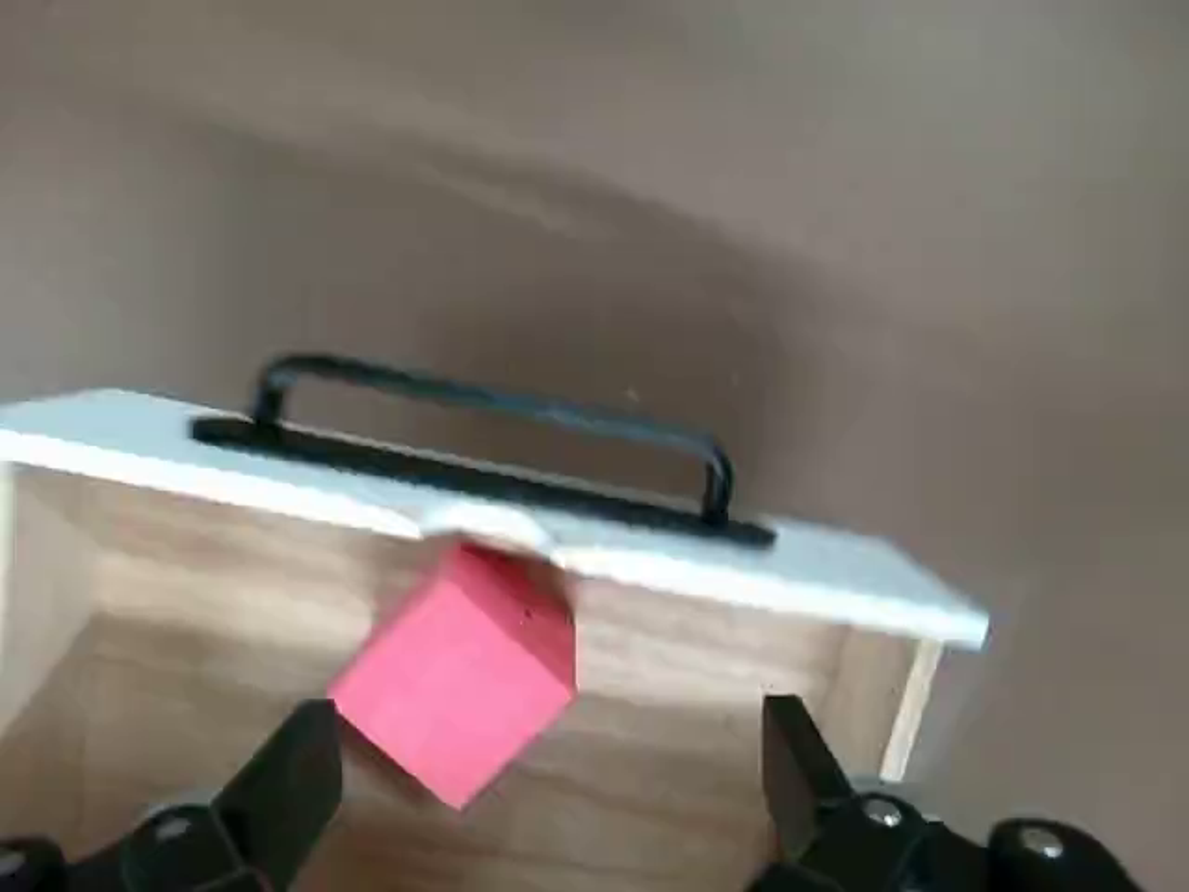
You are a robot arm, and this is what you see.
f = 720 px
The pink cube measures 8.0 centimetres across.
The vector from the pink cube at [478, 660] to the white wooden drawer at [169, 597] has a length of 14.8 centimetres.
